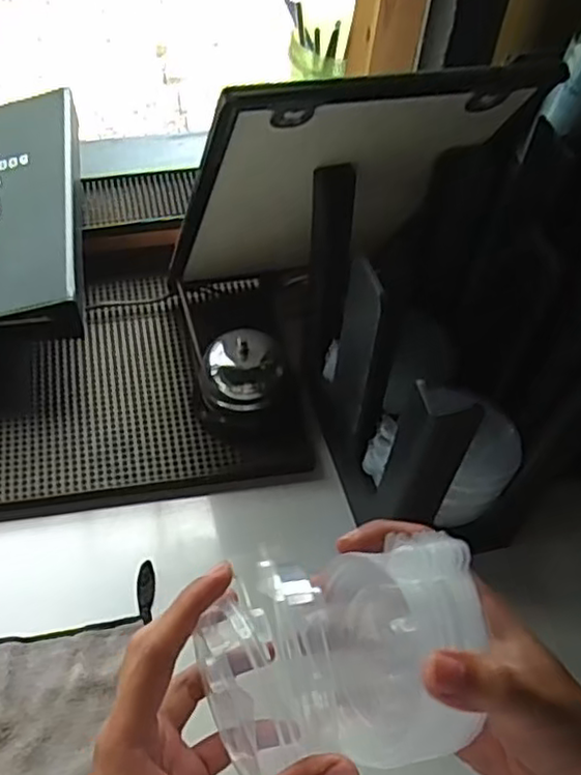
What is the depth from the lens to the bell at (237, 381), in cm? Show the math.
Edge pixels: (239, 328), (238, 421)
Physical span across the view ≈ 8.1 cm
Span in pixels = √((239 - 238)² + (421 - 328)²) = 93 px
Focal length ≈ 690 px
Distance = focal length × physical span / span in pixels = 690 × 8.1 / 93 = 60.1 cm
